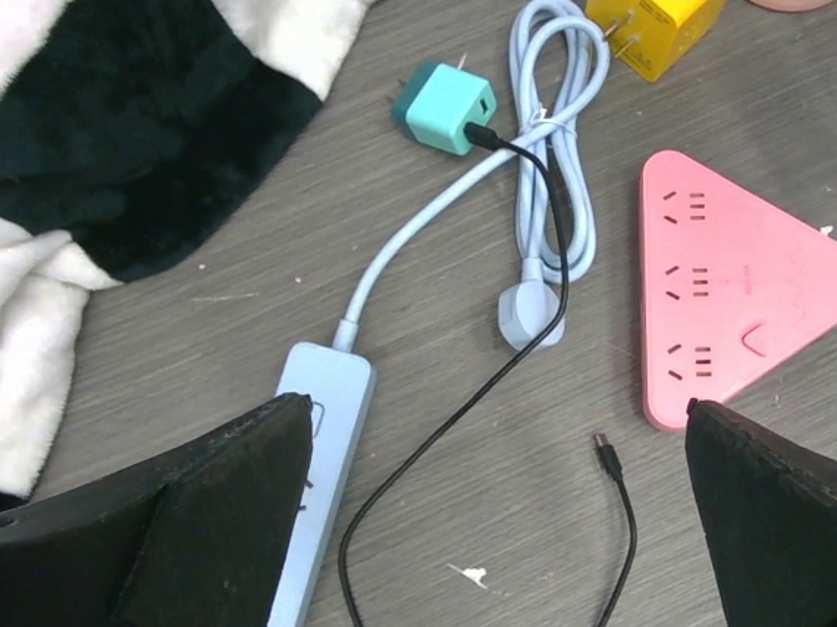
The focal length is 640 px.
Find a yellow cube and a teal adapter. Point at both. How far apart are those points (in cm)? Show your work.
Yellow cube: pixel (657, 12), depth ≈ 33.6 cm
Teal adapter: pixel (445, 100), depth ≈ 34.6 cm
Offset in the image plane ≈ 12.2 cm
Depth offset = 34.6 − 33.6 = 1.0 cm
Straight-line distance = √(offset in the image plane² + depth offset²) = √(12.2² + 1.0²) = 12.2 cm
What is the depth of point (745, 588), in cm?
11.2
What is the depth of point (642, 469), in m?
0.344
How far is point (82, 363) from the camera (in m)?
0.347
